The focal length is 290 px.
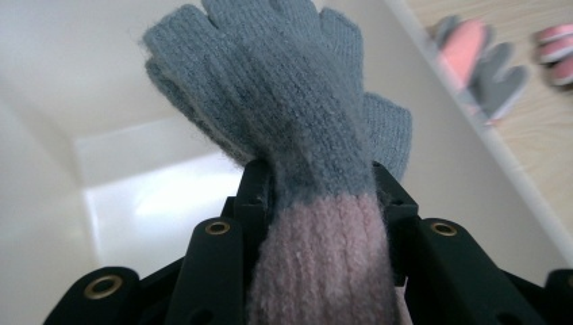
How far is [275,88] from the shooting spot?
89 mm

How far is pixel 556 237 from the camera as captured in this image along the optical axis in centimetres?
28.6

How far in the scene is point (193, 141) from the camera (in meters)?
0.260

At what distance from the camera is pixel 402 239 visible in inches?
3.02

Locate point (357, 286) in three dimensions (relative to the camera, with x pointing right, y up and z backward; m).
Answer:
(0.016, -0.028, -0.067)

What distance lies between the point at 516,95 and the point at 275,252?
1.176ft

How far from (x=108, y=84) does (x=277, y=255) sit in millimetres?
207

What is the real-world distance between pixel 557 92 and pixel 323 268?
0.468 metres

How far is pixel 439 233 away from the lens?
2.65 inches

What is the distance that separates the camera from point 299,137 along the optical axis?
0.085 meters

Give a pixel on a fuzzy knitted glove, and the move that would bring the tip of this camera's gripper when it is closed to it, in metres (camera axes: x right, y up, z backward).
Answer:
(284, 102), offset (-0.010, 0.025, 0.026)

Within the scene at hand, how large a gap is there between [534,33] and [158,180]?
52.5 centimetres

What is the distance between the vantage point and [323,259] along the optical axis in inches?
2.68

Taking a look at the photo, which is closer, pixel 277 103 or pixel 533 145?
pixel 277 103

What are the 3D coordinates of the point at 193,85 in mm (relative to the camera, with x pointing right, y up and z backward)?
(-30, 25, -94)

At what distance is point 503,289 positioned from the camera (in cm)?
5.2

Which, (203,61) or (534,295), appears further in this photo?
(203,61)

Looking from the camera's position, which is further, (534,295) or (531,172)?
(531,172)
